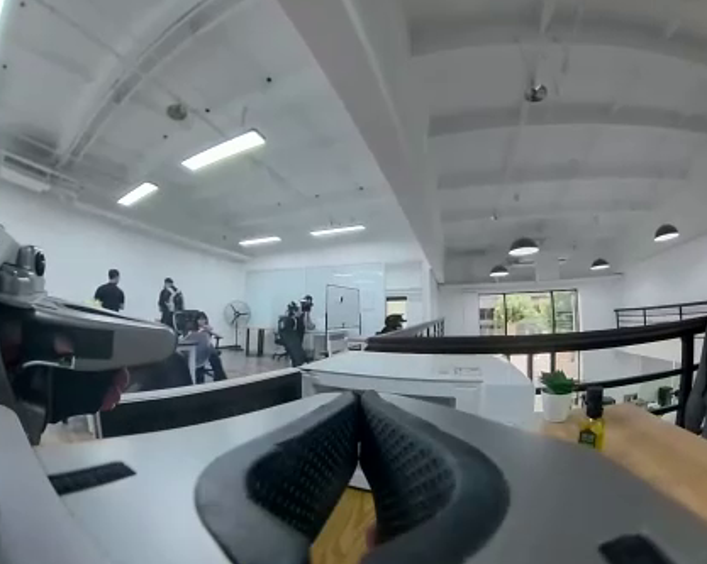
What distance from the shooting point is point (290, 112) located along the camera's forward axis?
3.221 metres

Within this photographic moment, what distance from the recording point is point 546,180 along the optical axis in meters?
4.178

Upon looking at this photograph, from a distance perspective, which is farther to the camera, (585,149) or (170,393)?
(585,149)

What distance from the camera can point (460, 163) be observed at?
14.203ft

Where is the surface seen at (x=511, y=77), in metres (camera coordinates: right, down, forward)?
(2.014, -2.578, 2.364)

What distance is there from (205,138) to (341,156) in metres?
2.416

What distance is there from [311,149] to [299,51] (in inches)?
76.37

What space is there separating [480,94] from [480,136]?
2.899 feet

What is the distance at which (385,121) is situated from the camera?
4.403 feet

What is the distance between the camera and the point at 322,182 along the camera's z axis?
5292 millimetres

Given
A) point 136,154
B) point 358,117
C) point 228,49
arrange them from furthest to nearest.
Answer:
point 136,154 → point 228,49 → point 358,117

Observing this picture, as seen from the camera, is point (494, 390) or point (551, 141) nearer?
point (494, 390)

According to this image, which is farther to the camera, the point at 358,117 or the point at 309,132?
the point at 309,132

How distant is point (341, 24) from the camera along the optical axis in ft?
2.460

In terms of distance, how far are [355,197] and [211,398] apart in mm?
6042

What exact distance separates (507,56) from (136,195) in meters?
5.968

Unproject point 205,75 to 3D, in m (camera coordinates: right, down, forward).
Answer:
(-1.871, -2.556, 2.377)

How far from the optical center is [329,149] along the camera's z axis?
4.159 metres

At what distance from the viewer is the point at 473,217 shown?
19.738ft

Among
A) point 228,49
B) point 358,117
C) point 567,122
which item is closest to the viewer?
point 358,117

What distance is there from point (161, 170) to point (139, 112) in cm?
175.6

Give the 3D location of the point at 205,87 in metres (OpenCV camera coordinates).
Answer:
(-1.962, -2.529, 2.563)

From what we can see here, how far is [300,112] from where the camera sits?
127.36 inches
